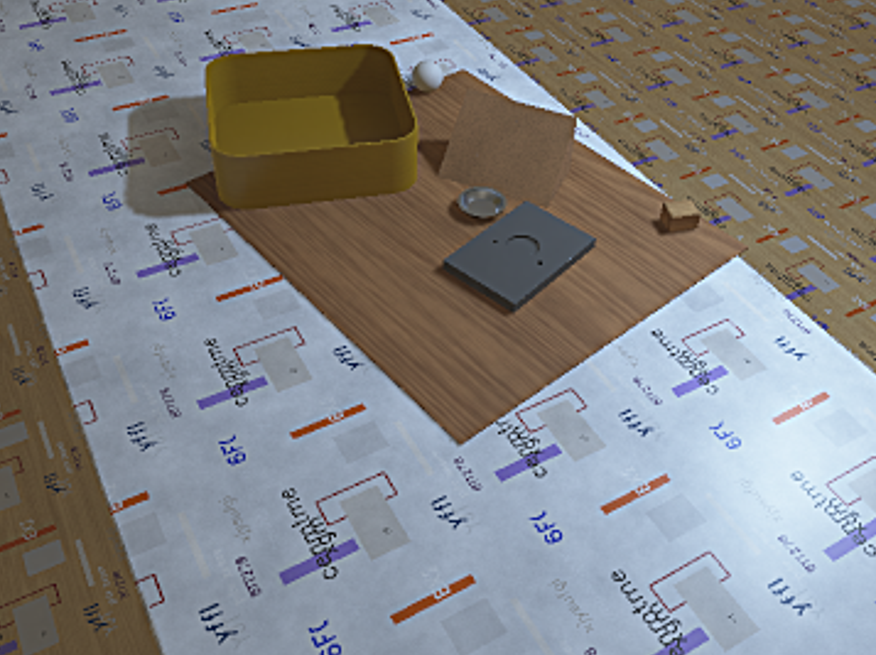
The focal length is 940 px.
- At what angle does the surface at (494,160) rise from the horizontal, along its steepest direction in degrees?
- 42°.
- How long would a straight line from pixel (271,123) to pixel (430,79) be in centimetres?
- 20 centimeters.
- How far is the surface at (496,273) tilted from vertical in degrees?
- 89°.
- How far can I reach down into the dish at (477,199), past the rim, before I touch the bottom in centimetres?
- 1 centimeter.
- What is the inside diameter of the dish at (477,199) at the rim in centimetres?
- 5 centimeters.
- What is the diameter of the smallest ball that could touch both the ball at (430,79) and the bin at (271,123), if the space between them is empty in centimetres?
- 3 centimeters.
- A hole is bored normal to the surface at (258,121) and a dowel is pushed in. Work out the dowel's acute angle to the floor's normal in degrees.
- 0°.
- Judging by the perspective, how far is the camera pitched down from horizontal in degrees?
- 46°.
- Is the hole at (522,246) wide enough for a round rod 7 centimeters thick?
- No.
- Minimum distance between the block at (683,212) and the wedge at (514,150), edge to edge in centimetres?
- 12 centimeters.
